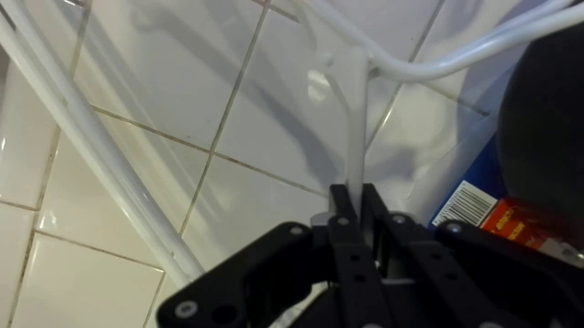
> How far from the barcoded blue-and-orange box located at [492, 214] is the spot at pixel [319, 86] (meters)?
About 0.157 meters, straight-line.
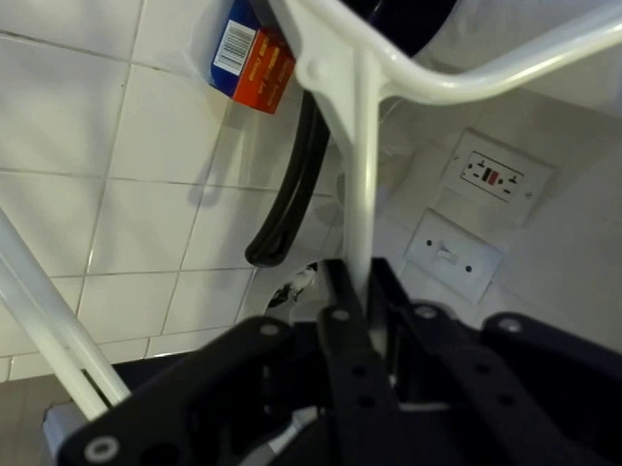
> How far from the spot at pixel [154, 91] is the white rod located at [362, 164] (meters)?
About 0.368 meters, straight-line.
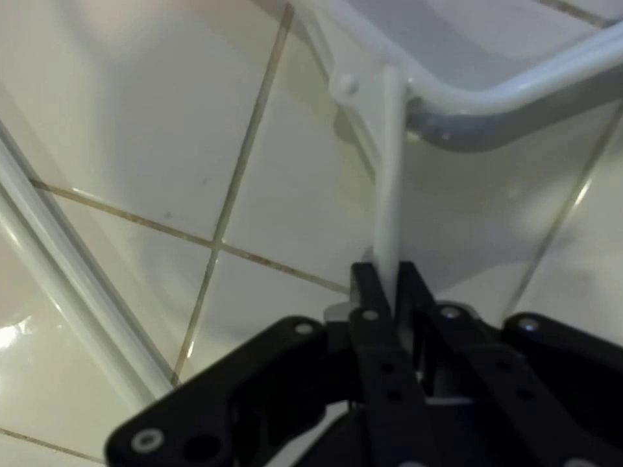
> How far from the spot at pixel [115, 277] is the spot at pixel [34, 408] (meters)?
About 0.075 meters, straight-line.
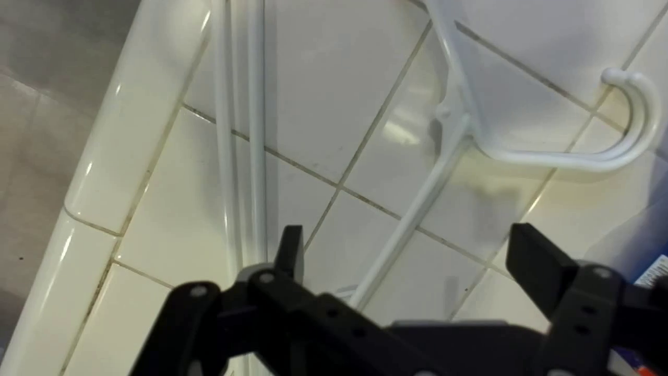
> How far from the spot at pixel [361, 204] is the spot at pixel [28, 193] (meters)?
About 1.146 meters, straight-line.
